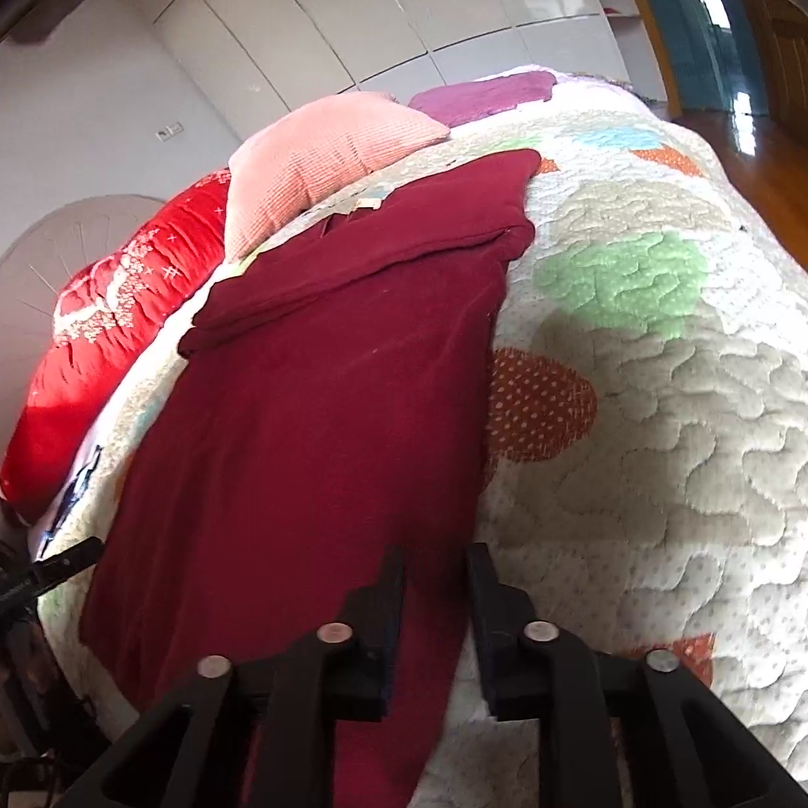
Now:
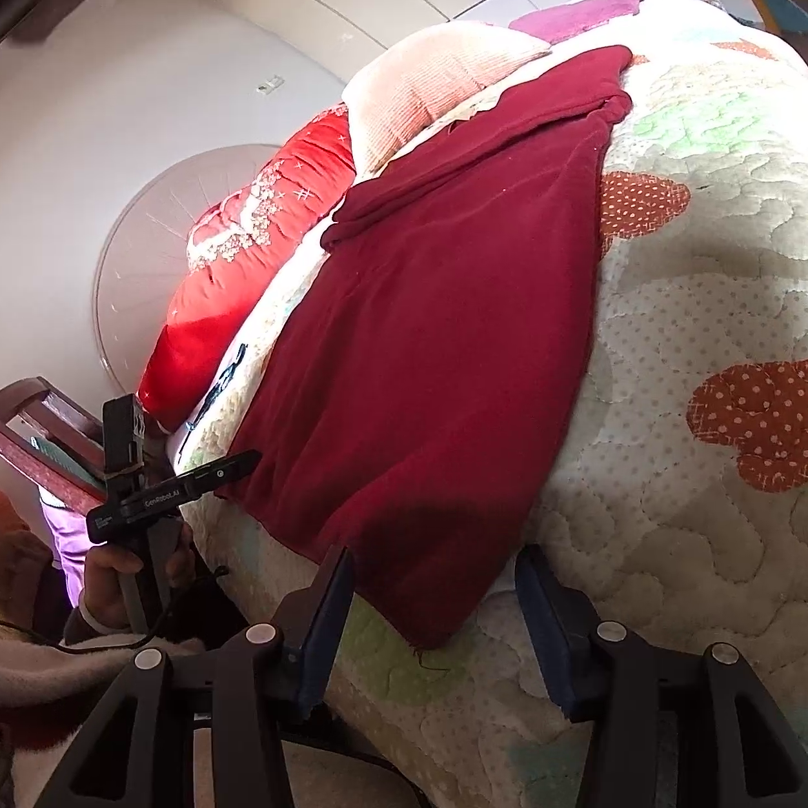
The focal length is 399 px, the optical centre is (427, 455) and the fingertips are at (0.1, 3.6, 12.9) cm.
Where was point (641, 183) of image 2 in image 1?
[538, 372]
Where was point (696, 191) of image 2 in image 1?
[604, 401]
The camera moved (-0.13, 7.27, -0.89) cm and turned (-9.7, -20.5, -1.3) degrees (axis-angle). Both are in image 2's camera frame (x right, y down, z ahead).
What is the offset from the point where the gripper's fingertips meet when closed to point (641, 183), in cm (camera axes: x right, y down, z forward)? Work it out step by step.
In image 1: (538, 372)
Lens distortion: too large to triangulate
Depth ≈ 13.9 cm
Right of the camera ≈ 10.4 cm
Down from the camera ≈ -13.2 cm
From the fingertips = (right, down, depth) − fingertips = (10.4, -13.2, 13.9) − (0.1, 3.6, 12.9) = (10.3, -16.8, 1.0) cm
Would closing now pinch that exact spot? no
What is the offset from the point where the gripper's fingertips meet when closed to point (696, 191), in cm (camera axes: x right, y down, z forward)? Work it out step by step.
In image 1: (604, 401)
Lens distortion: too large to triangulate
Depth ≈ 11.3 cm
Right of the camera ≈ 11.5 cm
Down from the camera ≈ -11.3 cm
From the fingertips = (right, down, depth) − fingertips = (11.5, -11.3, 11.3) − (0.1, 3.6, 12.9) = (11.4, -14.9, -1.6) cm
Would closing now pinch that exact spot? no
